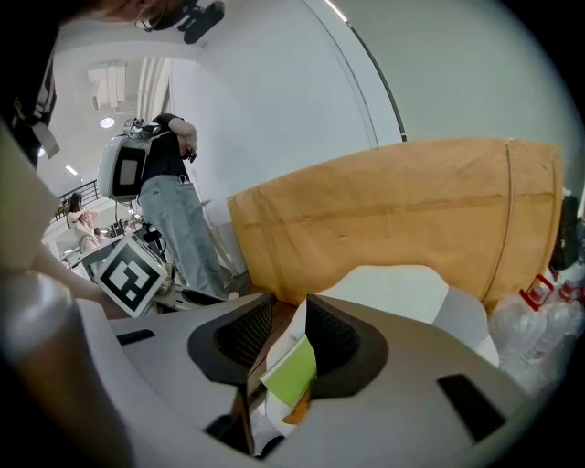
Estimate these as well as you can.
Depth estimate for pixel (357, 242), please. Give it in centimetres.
58.4

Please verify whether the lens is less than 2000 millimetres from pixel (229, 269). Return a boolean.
True

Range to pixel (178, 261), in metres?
0.606

